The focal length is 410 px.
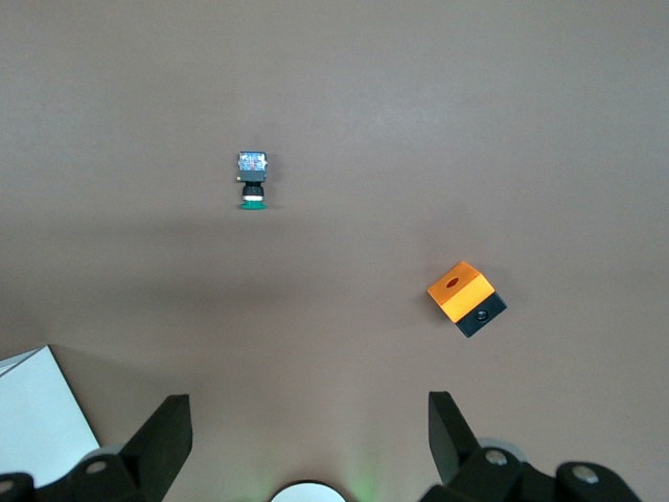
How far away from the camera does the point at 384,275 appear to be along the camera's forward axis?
2.022 ft

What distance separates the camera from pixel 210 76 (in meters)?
0.543

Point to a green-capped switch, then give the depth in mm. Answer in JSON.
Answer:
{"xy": [251, 181], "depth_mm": 552}

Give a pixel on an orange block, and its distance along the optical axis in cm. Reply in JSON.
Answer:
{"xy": [465, 296], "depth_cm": 54.8}

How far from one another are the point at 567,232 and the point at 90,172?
0.704 meters

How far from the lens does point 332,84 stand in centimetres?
55.1

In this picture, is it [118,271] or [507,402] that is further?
[507,402]

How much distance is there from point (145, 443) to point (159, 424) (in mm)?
12

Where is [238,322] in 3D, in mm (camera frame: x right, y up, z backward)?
(-151, -108, -625)

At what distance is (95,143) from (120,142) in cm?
3.5

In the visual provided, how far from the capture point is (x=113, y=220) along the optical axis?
0.582 m

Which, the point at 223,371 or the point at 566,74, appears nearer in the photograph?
the point at 566,74

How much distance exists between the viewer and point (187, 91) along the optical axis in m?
0.546

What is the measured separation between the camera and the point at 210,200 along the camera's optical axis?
0.581 meters

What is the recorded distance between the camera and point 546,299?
0.635m

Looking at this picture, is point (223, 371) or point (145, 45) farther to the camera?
point (223, 371)

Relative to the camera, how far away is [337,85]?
55.1 cm

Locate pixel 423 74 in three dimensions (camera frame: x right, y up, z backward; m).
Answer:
(0.119, 0.244, -0.552)

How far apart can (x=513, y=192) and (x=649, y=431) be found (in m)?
0.500
